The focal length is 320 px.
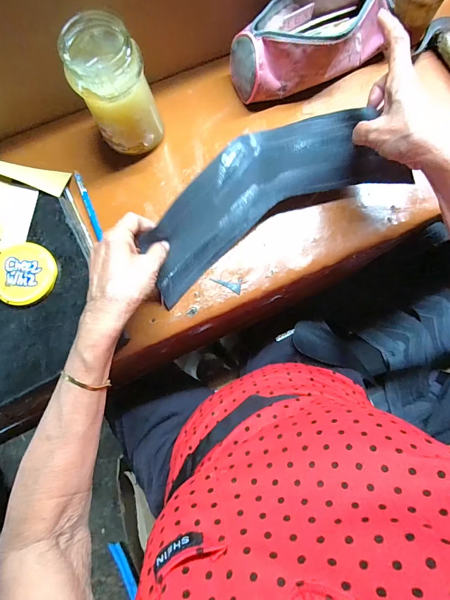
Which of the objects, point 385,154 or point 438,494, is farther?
point 385,154

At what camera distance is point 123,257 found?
0.30m

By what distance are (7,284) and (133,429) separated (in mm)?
264

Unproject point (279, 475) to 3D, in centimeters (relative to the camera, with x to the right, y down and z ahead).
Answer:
(4.0, 12.8, 23.7)

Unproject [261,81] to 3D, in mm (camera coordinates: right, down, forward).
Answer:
(45, -269, 377)

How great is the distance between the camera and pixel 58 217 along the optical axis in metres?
0.38

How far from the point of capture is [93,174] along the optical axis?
0.41 metres

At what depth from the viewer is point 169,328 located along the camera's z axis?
0.38 metres

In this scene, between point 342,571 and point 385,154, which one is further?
point 385,154

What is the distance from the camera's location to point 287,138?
36.1cm

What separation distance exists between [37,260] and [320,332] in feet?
1.29

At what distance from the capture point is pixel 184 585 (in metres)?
0.20

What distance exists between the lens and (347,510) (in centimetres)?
20.2

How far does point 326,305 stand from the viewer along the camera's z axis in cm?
63.8

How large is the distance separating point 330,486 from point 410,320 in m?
0.50

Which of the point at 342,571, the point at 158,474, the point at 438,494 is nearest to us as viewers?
the point at 342,571

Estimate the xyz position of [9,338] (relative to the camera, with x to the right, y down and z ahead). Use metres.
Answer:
(-0.243, 0.042, 0.361)

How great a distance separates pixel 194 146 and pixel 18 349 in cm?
32.7

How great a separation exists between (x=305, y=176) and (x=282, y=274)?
0.391ft

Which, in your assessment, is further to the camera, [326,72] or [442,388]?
[442,388]

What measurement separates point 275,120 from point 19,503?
0.49m

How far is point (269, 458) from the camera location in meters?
0.25

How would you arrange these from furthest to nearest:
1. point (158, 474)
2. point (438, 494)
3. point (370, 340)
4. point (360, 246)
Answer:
point (370, 340) → point (158, 474) → point (360, 246) → point (438, 494)
